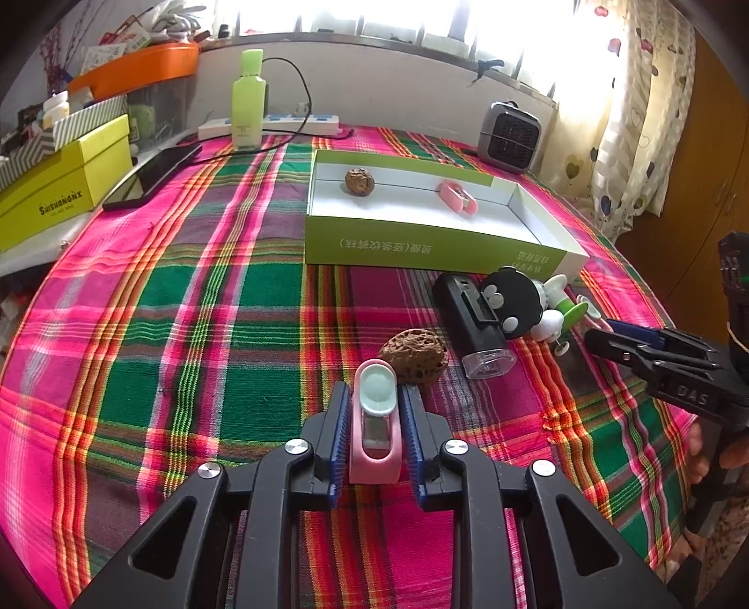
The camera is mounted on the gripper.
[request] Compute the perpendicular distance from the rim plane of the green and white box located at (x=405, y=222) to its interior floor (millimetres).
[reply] 35
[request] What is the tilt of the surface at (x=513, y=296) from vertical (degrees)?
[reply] 39
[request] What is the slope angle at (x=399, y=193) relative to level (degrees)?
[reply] 3
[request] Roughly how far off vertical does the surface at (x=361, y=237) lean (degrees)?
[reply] 1
